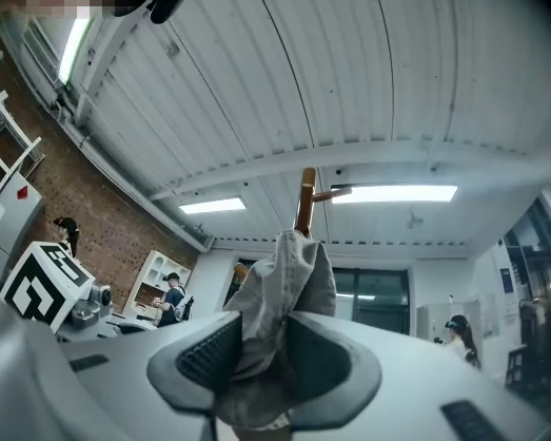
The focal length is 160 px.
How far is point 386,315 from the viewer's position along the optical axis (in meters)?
2.003

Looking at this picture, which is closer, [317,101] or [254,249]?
[317,101]

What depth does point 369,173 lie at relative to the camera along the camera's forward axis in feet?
4.871

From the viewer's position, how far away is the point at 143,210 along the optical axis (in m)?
2.388

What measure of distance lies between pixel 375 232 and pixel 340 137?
159.4cm

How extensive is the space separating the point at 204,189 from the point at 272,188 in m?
1.030

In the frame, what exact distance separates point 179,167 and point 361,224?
2.668 m

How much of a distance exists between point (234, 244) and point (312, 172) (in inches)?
127.53

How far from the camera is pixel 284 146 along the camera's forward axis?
148.1 cm

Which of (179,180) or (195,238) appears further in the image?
(195,238)

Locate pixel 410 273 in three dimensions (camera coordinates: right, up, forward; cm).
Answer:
(225.8, -82.7, 210.8)

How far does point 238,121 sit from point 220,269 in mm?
2785

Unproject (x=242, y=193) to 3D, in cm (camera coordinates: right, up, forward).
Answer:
(-44.8, 37.6, 214.6)

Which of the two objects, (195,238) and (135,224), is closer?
(135,224)

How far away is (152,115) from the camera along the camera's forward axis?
131.2cm

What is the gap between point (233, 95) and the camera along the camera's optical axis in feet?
3.787

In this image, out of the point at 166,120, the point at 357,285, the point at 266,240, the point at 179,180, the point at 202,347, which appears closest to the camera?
the point at 202,347

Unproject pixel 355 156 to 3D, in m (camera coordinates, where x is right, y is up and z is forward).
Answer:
(0.650, 0.523, 1.189)

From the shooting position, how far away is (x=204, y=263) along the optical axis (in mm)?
3329

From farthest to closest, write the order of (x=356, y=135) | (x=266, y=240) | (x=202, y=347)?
(x=266, y=240), (x=356, y=135), (x=202, y=347)

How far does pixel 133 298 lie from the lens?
1877 mm

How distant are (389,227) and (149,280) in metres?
3.966

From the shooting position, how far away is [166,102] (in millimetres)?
1204
